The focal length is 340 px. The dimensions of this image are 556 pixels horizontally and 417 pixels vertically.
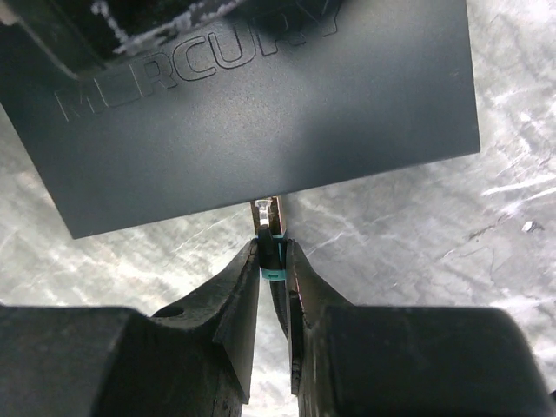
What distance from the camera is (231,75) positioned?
10.7 centimetres

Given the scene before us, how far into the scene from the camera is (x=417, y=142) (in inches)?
4.10

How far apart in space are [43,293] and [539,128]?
0.255 m

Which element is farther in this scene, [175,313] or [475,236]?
[475,236]

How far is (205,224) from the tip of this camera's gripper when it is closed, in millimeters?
35

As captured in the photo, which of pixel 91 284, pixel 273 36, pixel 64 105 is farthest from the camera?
pixel 91 284

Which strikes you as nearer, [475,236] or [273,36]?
[273,36]

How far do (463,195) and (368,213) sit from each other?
37mm

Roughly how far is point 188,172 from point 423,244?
0.325 ft

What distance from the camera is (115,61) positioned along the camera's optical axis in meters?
0.050

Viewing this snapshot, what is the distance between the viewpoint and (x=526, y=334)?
0.150 meters

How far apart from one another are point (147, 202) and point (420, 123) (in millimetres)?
100

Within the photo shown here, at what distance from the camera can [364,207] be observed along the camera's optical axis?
0.142m

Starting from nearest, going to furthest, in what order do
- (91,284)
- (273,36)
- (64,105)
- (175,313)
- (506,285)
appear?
(175,313) → (273,36) → (64,105) → (506,285) → (91,284)

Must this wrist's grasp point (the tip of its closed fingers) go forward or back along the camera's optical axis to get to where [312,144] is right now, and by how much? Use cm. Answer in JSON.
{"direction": "back", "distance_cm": 3.9}

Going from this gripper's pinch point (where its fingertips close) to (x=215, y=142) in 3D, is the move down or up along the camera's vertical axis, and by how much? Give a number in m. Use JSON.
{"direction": "up", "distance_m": 0.040}

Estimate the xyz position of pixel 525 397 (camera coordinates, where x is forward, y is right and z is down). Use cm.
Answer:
(2.9, 2.0, 1.6)

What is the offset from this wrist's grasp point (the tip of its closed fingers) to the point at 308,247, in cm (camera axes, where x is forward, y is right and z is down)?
(0.4, 1.6, 0.0)

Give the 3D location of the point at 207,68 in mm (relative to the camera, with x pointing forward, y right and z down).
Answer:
(108, -25, -44)

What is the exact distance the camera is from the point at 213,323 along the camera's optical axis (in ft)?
0.208

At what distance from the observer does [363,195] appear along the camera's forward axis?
14.0 cm

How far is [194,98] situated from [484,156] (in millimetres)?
106

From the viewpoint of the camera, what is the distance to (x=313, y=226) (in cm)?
14.9

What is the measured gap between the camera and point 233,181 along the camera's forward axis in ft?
0.393

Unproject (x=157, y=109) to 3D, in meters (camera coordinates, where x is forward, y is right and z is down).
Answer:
(0.116, -0.043, -0.033)

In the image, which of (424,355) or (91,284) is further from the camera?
(91,284)
